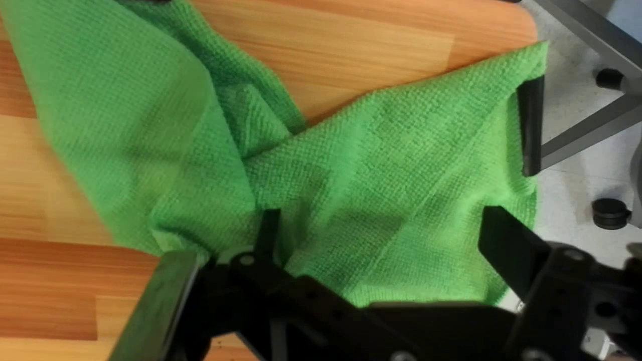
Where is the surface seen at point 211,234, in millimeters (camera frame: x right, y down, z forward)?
(-48, 24, 163)

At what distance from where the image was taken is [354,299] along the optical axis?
0.600 ft

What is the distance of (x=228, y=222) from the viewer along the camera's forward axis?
0.161 metres

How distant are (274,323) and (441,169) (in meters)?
0.108

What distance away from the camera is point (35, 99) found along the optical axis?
0.473ft

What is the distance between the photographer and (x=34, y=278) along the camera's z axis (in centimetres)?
18.1

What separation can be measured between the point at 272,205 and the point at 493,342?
105mm

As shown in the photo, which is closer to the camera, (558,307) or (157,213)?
(558,307)

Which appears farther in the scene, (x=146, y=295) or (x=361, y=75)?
(x=361, y=75)

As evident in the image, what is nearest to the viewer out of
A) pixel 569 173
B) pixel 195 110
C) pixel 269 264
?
pixel 269 264

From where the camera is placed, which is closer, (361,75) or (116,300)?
(361,75)

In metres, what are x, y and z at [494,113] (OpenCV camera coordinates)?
(0.077, -0.030, 0.162)

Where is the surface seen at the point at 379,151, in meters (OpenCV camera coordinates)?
(0.027, -0.014, 0.168)

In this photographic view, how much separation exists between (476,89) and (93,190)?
0.561 ft

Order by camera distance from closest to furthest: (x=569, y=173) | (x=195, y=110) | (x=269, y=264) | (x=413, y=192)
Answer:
1. (x=269, y=264)
2. (x=195, y=110)
3. (x=413, y=192)
4. (x=569, y=173)

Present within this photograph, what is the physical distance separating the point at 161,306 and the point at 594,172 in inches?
41.07

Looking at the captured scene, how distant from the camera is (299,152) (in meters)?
0.157

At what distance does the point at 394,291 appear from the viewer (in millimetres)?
185

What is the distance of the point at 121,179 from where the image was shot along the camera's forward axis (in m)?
0.160

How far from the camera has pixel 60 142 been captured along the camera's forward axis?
0.494ft

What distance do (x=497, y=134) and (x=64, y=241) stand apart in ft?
0.687

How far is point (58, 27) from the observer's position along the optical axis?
13.5 centimetres

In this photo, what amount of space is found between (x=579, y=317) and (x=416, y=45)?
119mm
